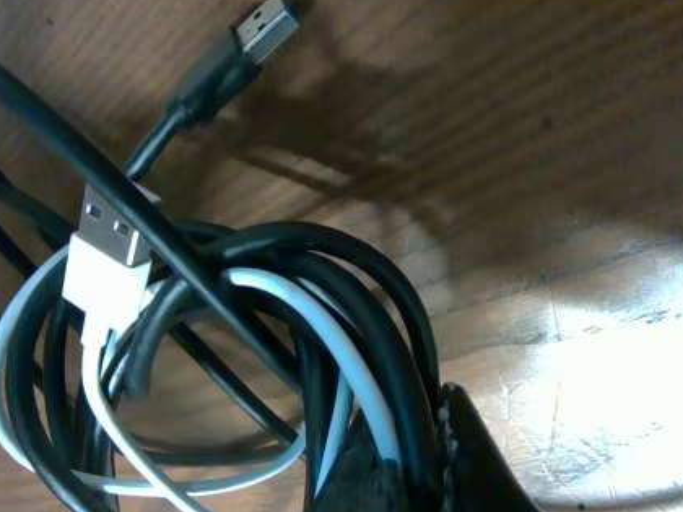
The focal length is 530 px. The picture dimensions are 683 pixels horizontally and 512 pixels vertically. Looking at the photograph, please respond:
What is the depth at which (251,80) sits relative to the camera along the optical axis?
0.124m

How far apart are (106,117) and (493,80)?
0.364ft

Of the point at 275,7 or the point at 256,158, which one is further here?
the point at 256,158

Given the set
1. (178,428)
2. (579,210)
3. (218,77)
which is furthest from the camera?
(178,428)

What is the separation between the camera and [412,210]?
11.8 centimetres

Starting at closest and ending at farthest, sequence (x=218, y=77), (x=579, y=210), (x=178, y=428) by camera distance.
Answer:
(x=579, y=210) < (x=218, y=77) < (x=178, y=428)

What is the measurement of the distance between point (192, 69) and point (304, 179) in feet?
0.117

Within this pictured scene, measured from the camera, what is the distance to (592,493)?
0.121 m

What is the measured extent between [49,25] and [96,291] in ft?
0.282

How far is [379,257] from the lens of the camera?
10.4 cm

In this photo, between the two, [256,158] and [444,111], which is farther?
[256,158]

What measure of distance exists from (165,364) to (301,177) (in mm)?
92

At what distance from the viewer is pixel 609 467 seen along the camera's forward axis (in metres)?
0.116

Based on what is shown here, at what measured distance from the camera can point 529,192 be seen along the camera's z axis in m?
0.103

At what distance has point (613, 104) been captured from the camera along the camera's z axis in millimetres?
90

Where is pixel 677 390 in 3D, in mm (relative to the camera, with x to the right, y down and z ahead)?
(69, 28, 102)

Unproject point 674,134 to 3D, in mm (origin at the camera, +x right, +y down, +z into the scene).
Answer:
(59, -22, 86)

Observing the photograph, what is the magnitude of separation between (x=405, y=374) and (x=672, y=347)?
0.193 feet

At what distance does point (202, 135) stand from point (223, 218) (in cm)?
2.2

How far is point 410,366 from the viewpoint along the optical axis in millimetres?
84

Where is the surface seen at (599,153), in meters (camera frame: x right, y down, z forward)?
(0.049, -0.019, 0.094)

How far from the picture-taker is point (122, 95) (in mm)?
149

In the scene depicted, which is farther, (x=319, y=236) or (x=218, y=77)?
(x=218, y=77)
